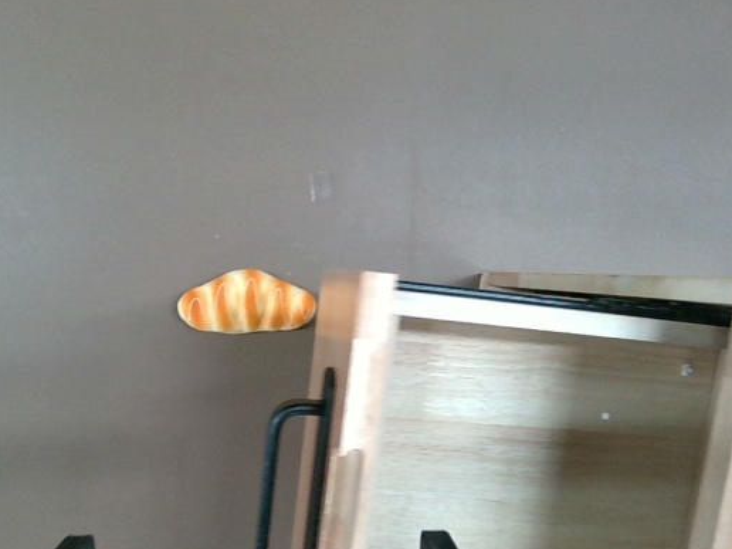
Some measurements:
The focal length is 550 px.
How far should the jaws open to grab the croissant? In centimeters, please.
6.2 cm
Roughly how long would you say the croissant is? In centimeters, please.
13.5 cm
